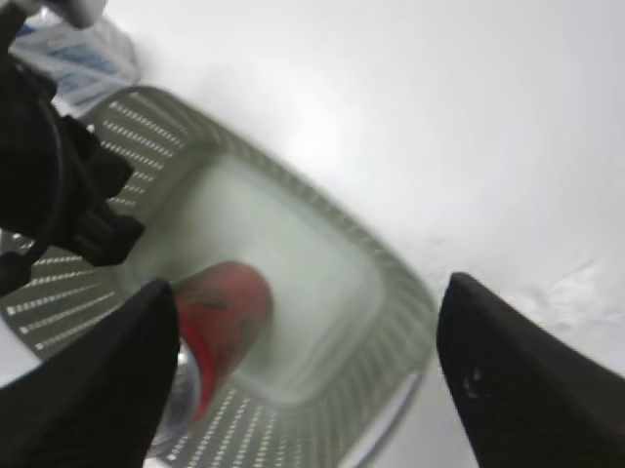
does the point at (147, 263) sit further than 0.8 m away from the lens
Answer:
no
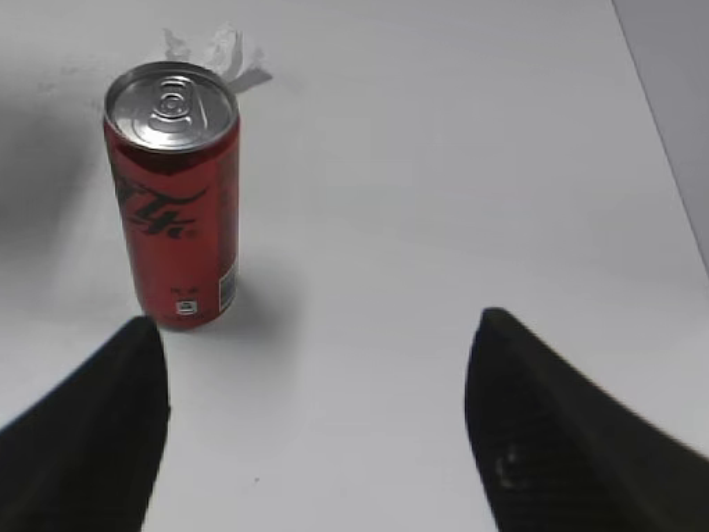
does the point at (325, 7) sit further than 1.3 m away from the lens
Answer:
no
